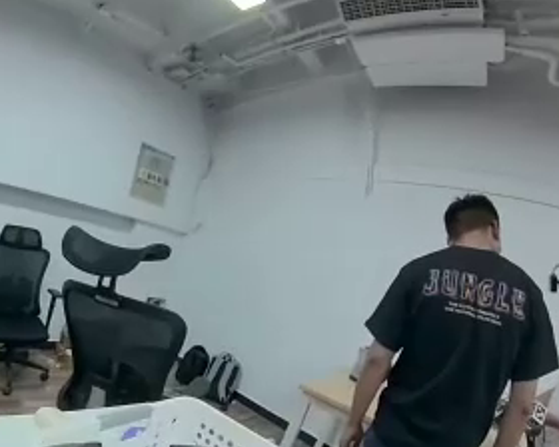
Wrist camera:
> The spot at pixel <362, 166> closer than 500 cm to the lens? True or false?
true
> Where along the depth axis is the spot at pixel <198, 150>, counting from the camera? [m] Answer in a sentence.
The camera is separated from the spot at pixel <198, 150> by 3.598 m.
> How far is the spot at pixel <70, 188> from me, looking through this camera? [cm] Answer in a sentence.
The depth of the spot at pixel <70, 188> is 224.1 cm.
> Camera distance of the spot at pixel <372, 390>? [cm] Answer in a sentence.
The spot at pixel <372, 390> appears at a camera distance of 96.5 cm.
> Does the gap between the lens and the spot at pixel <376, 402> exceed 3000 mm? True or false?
false
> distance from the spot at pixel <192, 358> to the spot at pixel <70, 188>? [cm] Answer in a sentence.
From the spot at pixel <192, 358> to the spot at pixel <70, 188> it is 204.0 cm.
